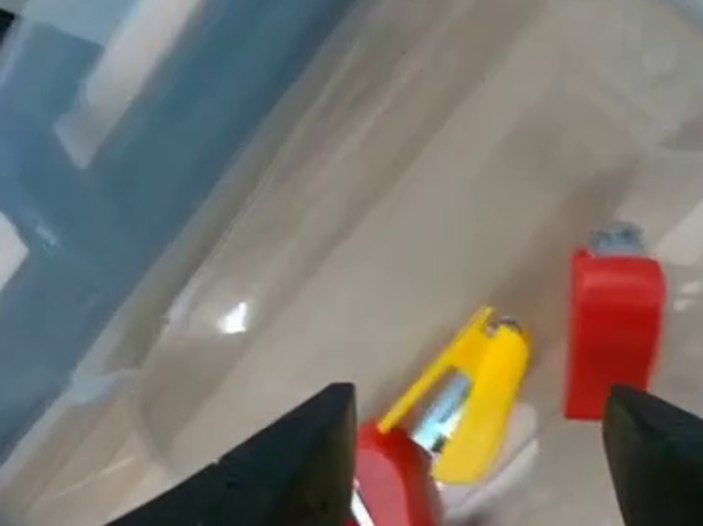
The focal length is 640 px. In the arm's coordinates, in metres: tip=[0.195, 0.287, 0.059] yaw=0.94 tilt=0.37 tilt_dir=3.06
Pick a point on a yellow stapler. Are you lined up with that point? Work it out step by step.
Yellow stapler: pixel (468, 393)
Spot straight below the gripper: (501, 397)
Error right in the image ≈ -0.008 m
Error up in the image ≈ 0.000 m
Image right, in the arm's axes = (cos(yaw), sin(yaw)) = (cos(0.94), sin(0.94)) = (0.590, 0.808)
Image up, in the arm's axes = (-sin(yaw), cos(yaw)) = (-0.808, 0.590)
Move = error right · image right + error up · image up = -0.008 · (0.590, 0.808) + 0.000 · (-0.808, 0.590) = (-0.005, -0.006) m
New position = tip + move = (0.195, 0.287) + (-0.005, -0.006) = (0.190, 0.281) m
Distance to move = √((-0.005)² + (-0.006)²) = 0.008 m
Lined up (within 0.02 m)? 0.008 < 0.02, so yes
